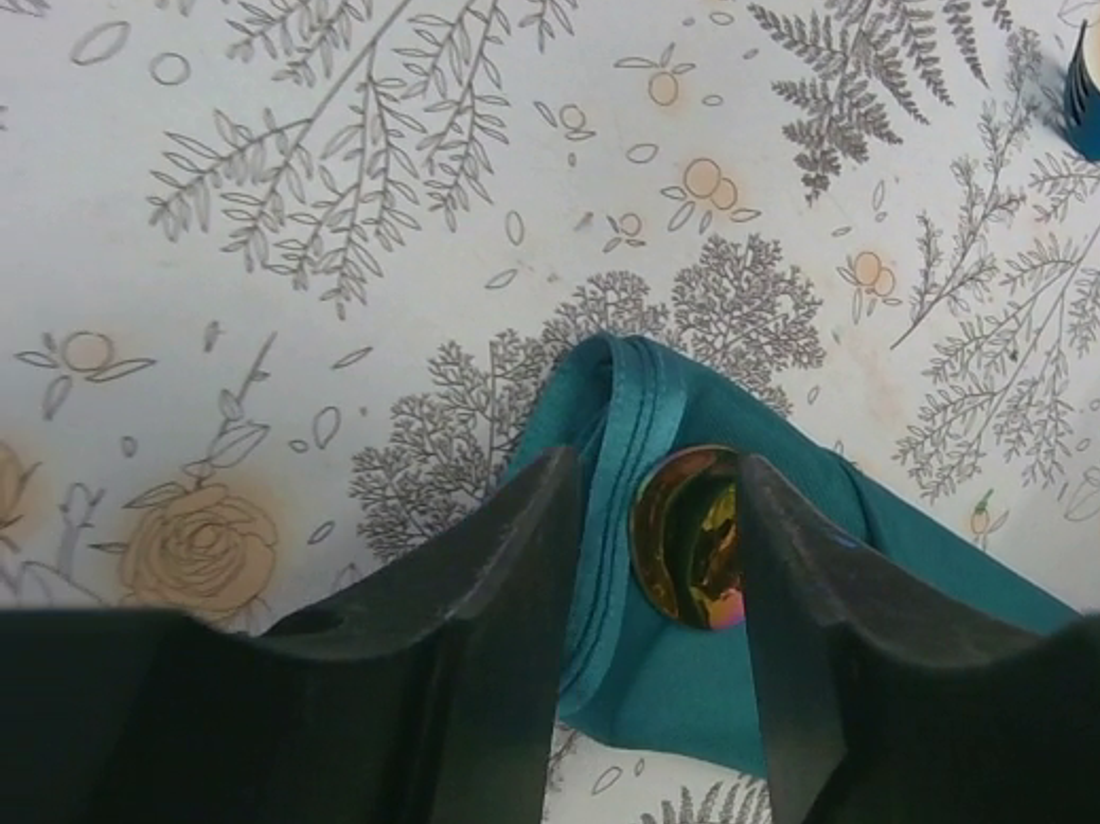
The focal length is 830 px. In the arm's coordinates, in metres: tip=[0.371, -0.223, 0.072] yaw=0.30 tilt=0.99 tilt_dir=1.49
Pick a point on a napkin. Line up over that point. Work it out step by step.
Napkin: at (647, 681)
Going straight down, the gripper lands at: (600, 458)
Offset right in the image ≈ 0.019 m
Offset up in the image ≈ -0.053 m
Image right, in the arm's axes = (cos(yaw), sin(yaw)) = (cos(0.30), sin(0.30)) = (0.955, 0.296)
Image up, in the arm's axes = (-sin(yaw), cos(yaw)) = (-0.296, 0.955)
Move = offset right * image right + offset up * image up = 0.019 * (0.955, 0.296) + (-0.053) * (-0.296, 0.955) = (0.034, -0.045) m
New position = tip + move = (0.371, -0.223) + (0.034, -0.045) = (0.405, -0.268) m
Length of the move = sqrt(0.034^2 + (-0.045)^2) = 0.056 m
Lined up already (within 0.02 m)? 0.056 >= 0.02, so no
